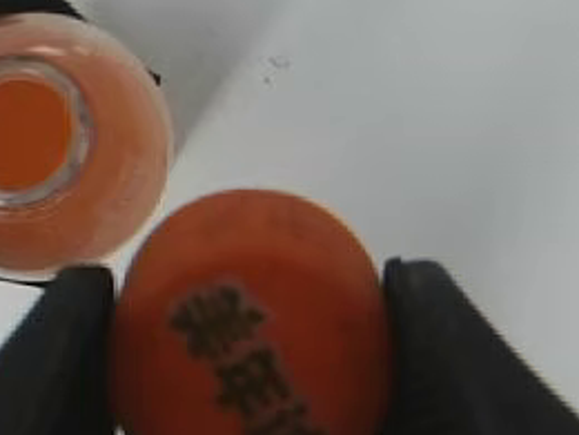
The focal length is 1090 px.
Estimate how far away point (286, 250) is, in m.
0.114
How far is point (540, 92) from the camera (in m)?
0.455
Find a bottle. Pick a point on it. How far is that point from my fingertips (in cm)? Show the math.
Where the fingertips would meet: pixel (253, 352), depth ≈ 12.1 cm
Bottle: pixel (32, 128), depth ≈ 20.2 cm
Ahead = object depth - fingertip depth = 20.2 - 12.1 = 8.1 cm
Right of the fingertips ≈ -4.2 cm
Down from the fingertips ≈ -2.4 cm
Total distance = √(ahead² + right² + down²) = √(8.1² + (-4.2)² + (-2.4)²) = 9.4 cm
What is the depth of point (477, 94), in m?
0.452
